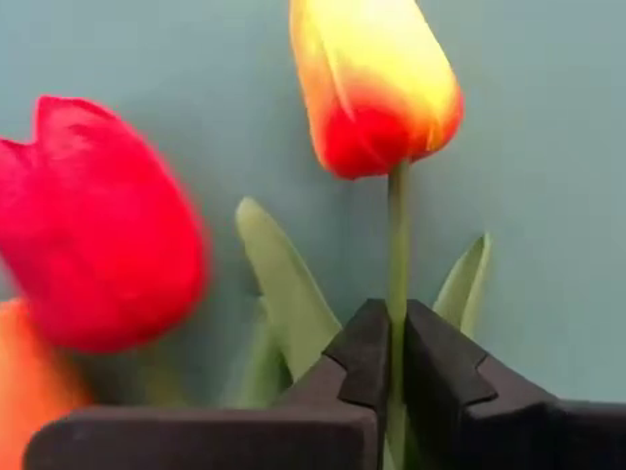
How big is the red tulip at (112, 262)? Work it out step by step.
Actual span ≈ 4.0 cm
Edges: (35, 133), (156, 335)
Span in the image = √((156 - 35)² + (335 - 133)²) = 235 px
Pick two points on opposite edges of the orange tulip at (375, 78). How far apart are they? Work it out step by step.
Actual span ≈ 2.8 cm
Edges: (303, 94), (448, 64)
Span in the image = √((448 - 303)² + (94 - 64)²) = 148 px
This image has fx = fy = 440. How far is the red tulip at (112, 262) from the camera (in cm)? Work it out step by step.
Depth = focal length · actual span / span in the image = 440 · 4.0 / 235 = 7.5 cm
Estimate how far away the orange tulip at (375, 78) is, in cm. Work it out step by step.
Depth = focal length · actual span / span in the image = 440 · 2.8 / 148 = 8.3 cm
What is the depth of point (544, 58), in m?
0.12
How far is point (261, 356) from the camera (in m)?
0.10
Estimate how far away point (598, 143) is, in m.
0.12
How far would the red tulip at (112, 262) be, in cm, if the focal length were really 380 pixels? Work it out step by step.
Depth = focal length · actual span / span in the image = 380 · 4.0 / 235 = 6.5 cm
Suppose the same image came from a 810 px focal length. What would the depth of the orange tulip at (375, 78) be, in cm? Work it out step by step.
Depth = focal length · actual span / span in the image = 810 · 2.8 / 148 = 15.3 cm
